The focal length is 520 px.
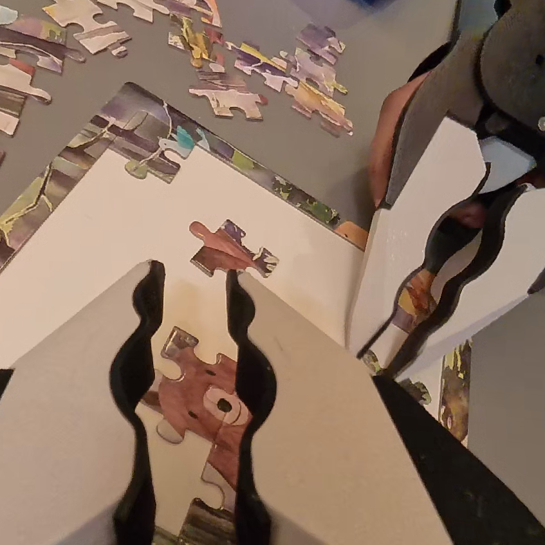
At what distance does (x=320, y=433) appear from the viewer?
0.08m

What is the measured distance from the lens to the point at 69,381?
0.09 meters

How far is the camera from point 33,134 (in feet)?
0.69

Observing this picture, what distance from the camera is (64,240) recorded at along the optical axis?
0.19m

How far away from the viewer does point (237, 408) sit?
0.19 m

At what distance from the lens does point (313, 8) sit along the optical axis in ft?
1.34

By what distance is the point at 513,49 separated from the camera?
0.21m
